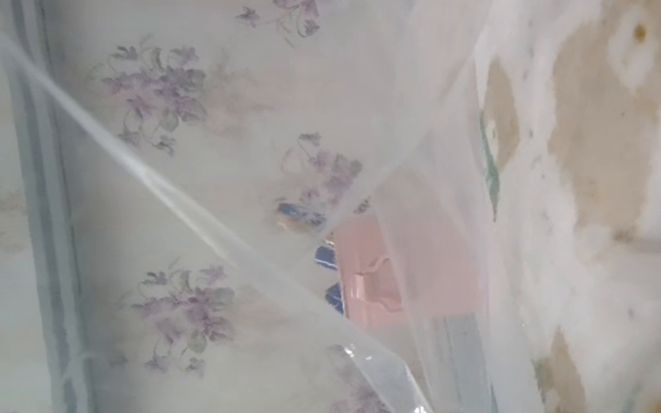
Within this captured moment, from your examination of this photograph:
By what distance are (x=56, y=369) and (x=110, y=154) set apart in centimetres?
21.2

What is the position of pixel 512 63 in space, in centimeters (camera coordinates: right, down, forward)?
(6.2, -4.6, 18.0)

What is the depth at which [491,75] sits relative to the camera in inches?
8.13

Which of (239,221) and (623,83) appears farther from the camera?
(239,221)

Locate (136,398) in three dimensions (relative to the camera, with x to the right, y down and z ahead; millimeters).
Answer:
(-194, 192, 632)

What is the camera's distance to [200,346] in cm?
63.9

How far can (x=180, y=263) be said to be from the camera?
656 millimetres

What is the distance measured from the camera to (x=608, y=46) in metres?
0.113

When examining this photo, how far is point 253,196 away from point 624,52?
57.7 cm

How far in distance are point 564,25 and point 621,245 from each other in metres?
0.060

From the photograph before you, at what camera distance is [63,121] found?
26.61 inches

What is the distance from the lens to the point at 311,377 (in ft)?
2.066

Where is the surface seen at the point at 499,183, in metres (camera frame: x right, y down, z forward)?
(0.065, -0.009, 0.200)

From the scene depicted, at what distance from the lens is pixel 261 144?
67.5 cm

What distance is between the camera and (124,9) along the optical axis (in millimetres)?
700

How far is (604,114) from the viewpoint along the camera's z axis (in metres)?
0.117

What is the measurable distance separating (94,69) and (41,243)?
0.183 meters

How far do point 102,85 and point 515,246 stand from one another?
0.593m

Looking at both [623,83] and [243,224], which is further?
[243,224]

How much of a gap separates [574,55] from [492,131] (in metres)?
0.071

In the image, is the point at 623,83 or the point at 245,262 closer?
the point at 623,83
